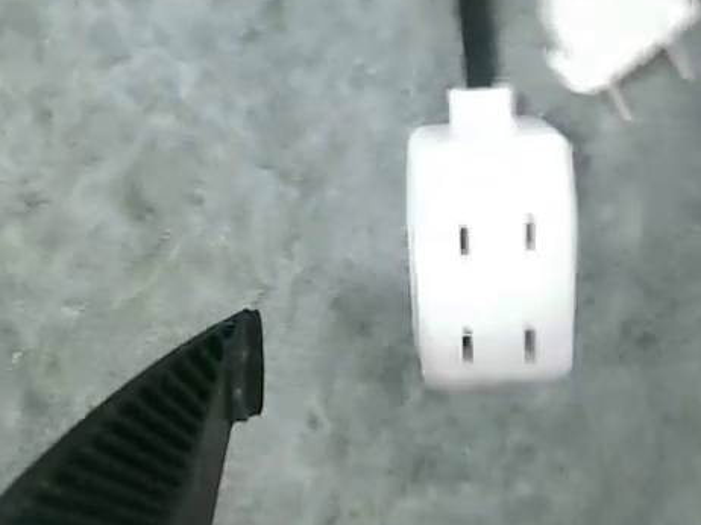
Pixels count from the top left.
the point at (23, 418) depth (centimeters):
17
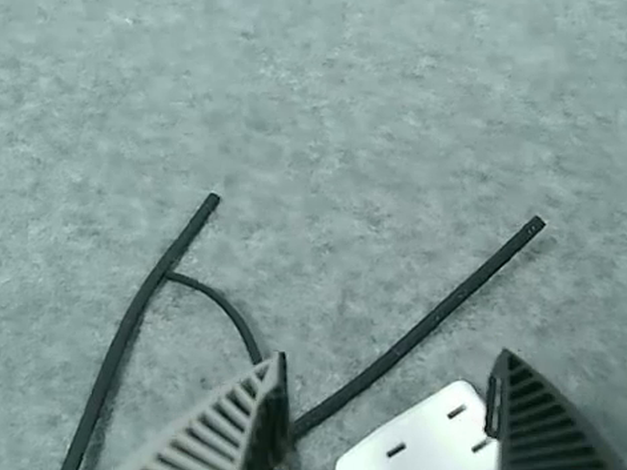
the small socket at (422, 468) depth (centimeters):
17
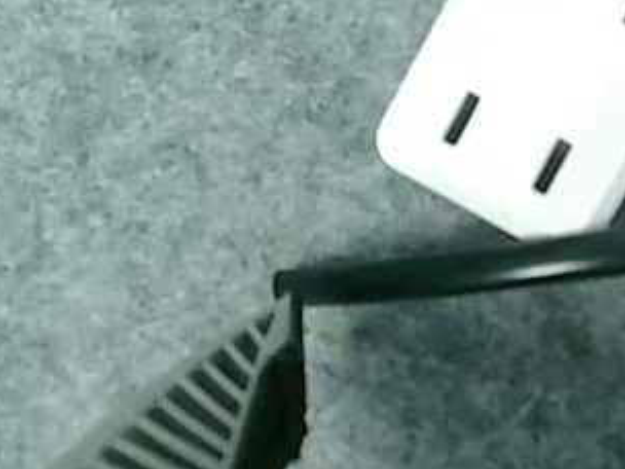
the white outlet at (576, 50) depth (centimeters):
10
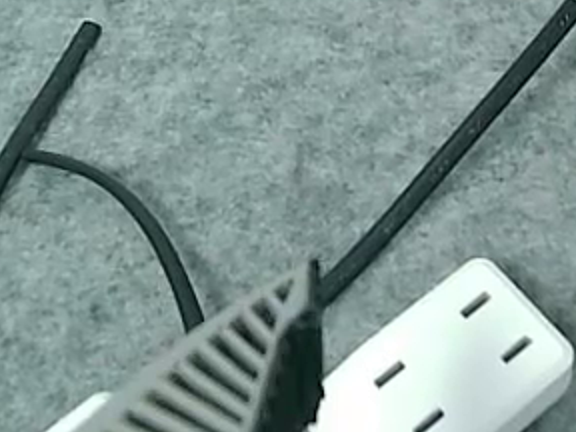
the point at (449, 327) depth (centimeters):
18
